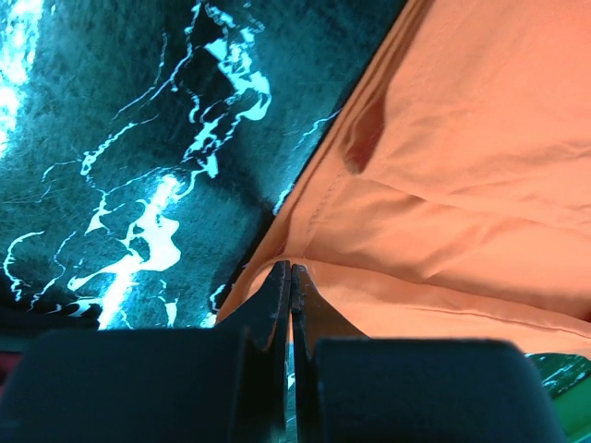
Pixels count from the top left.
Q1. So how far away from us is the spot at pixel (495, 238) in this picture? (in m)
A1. Its depth is about 0.229 m.

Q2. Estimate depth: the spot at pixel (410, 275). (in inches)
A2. 8.8 in.

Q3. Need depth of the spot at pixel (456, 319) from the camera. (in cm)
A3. 25.8 cm or so.

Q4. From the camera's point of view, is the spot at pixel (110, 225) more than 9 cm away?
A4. Yes

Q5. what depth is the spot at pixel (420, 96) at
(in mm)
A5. It's roughly 145 mm from the lens.

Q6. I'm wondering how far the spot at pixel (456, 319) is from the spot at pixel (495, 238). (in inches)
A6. Roughly 2.7 in in a straight line.

